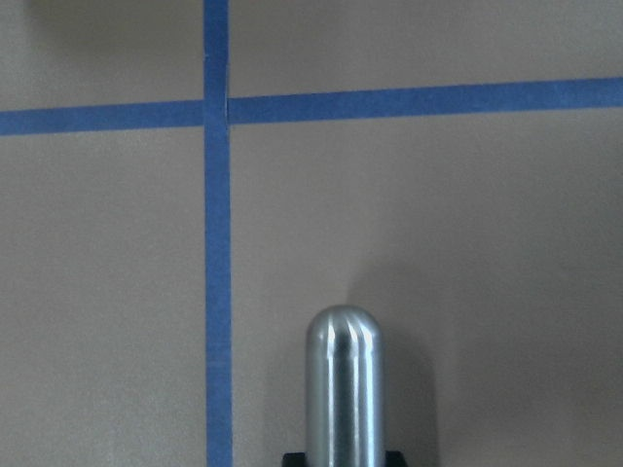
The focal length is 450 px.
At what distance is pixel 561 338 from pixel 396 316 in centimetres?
5.5

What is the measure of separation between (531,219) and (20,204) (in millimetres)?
193

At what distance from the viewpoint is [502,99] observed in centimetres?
15.5

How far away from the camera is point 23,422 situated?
7.09 inches

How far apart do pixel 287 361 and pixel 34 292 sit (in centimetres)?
10.5

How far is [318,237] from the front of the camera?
0.535 ft

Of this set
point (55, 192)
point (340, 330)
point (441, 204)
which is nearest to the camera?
point (340, 330)

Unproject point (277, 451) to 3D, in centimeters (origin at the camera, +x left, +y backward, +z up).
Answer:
(1.2, -16.5, -7.9)

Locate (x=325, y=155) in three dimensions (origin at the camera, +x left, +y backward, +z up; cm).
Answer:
(-0.5, -16.3, 2.9)

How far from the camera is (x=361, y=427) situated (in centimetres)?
12.9

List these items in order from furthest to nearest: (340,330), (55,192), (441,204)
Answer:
(55,192) > (441,204) > (340,330)

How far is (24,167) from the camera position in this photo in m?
0.181

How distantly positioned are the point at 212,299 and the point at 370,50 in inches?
4.22

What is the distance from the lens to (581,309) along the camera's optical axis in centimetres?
15.0

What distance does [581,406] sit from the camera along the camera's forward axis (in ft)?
0.493

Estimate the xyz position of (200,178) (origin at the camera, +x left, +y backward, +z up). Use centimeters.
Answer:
(4.2, -17.0, 2.2)

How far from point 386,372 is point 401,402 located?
0.012m

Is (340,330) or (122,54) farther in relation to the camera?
(122,54)

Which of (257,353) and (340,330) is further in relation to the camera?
(257,353)

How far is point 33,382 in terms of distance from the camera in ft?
0.589

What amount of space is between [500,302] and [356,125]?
79mm

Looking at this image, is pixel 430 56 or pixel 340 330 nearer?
pixel 340 330

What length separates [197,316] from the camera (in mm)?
170
